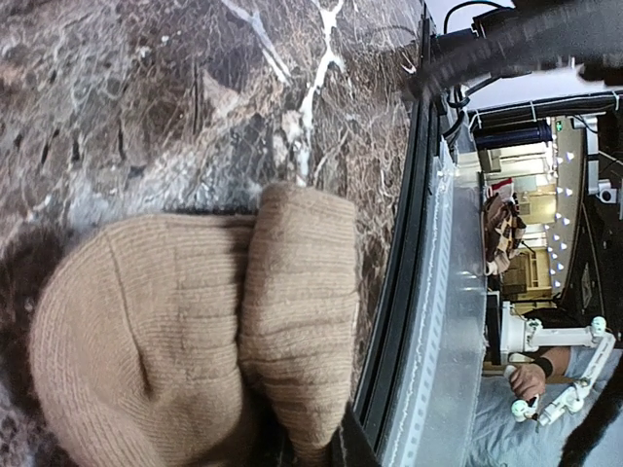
> Which sits in front relative to the camera, pixel (358, 174) or pixel (208, 269)?
Pixel (208, 269).
> Could you check which is nearer to the camera, pixel (329, 23) or pixel (377, 30)?
Pixel (329, 23).
> Is the camera more than 500 millimetres away from pixel (442, 225)? True or false?
False.
> Kindly provide the distance between pixel (377, 30) and pixel (452, 430). No need to be exact. Say it as you would aloud.
Four hundred eleven millimetres.
